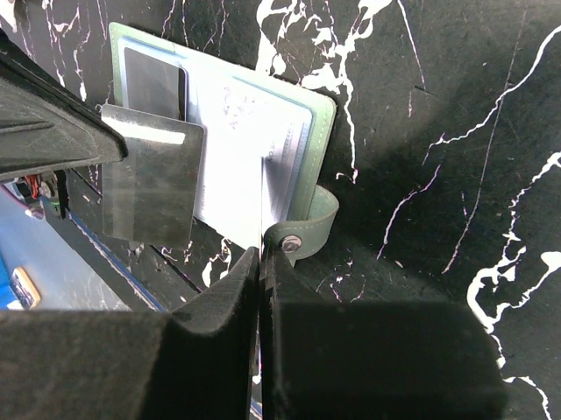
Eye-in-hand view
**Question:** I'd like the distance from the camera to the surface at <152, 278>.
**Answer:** 323 mm

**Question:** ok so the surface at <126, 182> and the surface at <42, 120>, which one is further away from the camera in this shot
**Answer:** the surface at <126, 182>

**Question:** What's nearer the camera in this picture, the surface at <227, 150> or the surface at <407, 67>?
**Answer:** the surface at <407, 67>

